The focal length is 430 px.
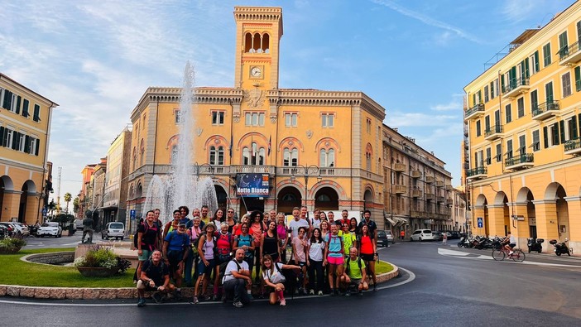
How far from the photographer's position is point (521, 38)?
38.6 metres

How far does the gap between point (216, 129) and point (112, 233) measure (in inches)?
591

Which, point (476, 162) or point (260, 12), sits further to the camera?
point (260, 12)

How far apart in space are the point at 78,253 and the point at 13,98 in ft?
106

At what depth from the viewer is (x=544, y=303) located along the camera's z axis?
32.6ft

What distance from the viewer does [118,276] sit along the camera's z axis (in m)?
11.8

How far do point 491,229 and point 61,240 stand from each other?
121 ft

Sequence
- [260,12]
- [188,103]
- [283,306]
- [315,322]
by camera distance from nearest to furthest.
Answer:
1. [315,322]
2. [283,306]
3. [188,103]
4. [260,12]

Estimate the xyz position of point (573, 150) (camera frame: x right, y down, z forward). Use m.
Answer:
(17.36, -0.81, 26.28)

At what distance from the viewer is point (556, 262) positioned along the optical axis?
22.0m

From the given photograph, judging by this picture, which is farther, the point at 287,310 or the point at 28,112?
the point at 28,112

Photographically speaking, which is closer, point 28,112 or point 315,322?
point 315,322

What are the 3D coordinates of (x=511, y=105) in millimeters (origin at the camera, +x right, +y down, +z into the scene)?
(18173, -4773, 35250)

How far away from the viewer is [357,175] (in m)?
45.1

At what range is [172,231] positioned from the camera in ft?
34.1

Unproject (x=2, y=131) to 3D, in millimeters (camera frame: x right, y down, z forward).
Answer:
(-26398, -2954, 39156)

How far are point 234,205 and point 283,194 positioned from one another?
5.89 meters

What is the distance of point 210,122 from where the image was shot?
46219 millimetres

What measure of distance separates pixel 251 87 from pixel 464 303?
40289 mm

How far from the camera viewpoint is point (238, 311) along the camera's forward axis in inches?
350

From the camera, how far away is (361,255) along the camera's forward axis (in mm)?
11758

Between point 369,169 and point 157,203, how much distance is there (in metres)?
23.2

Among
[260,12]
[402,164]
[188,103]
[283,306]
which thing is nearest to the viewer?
[283,306]
